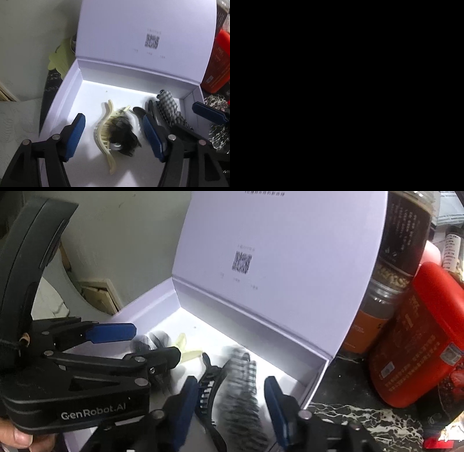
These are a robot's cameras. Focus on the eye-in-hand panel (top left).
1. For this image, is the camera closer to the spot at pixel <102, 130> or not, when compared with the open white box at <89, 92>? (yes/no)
yes
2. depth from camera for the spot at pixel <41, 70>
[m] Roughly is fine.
approx. 0.37 meters
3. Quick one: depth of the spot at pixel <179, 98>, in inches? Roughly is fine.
approx. 8 inches
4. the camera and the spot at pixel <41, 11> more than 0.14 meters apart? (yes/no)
yes
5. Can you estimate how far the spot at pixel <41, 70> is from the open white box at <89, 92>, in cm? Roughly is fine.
approx. 31 centimeters
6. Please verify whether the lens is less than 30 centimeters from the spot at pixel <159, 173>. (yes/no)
yes
